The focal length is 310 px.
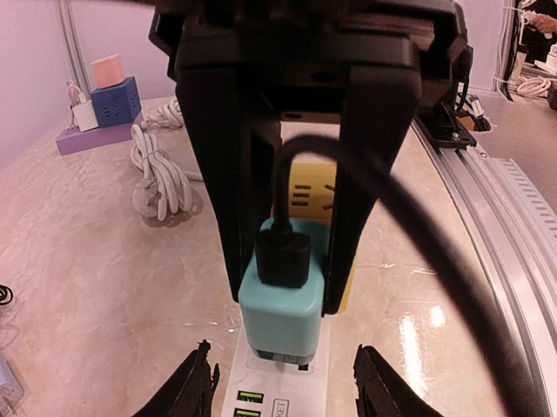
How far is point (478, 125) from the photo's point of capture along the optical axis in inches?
15.86

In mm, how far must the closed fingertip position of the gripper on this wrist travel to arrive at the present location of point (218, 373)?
95

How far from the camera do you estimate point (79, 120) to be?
0.403 metres

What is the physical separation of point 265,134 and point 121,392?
6.95 inches

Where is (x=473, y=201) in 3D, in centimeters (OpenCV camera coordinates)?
(19.8, -0.8, 27.2)

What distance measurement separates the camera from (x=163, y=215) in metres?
0.261

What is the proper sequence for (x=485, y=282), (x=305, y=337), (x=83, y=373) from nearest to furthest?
(x=305, y=337) < (x=83, y=373) < (x=485, y=282)

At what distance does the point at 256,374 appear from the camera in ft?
0.448

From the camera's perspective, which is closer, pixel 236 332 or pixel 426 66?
pixel 426 66

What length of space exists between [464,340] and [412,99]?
0.173 metres

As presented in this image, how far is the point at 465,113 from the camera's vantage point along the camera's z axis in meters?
0.435

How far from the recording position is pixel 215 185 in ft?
0.295

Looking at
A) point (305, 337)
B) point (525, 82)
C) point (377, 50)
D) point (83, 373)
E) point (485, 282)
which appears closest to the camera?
point (377, 50)

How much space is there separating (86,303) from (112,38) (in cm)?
65.8

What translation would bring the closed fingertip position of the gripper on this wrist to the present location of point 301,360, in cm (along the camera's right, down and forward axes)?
(0.7, 0.6, 1.1)

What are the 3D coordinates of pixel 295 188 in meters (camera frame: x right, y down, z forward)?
(0.008, -0.010, 0.147)

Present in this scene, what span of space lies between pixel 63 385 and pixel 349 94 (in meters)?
0.237

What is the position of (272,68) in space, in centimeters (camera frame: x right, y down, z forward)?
(-0.2, -3.9, 7.8)

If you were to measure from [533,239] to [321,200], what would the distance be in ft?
0.783

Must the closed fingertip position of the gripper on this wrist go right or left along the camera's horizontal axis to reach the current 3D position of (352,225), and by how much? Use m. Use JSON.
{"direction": "right", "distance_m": 0.020}

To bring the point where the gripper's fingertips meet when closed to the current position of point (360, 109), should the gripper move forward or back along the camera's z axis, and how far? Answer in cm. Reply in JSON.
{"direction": "back", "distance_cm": 2.1}

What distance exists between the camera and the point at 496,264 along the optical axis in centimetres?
20.8

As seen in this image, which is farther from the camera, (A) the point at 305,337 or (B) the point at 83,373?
(B) the point at 83,373

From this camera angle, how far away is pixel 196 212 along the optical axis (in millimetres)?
286

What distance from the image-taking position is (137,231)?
269mm

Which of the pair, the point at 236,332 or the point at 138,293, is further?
the point at 138,293

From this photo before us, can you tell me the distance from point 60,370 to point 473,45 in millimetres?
820
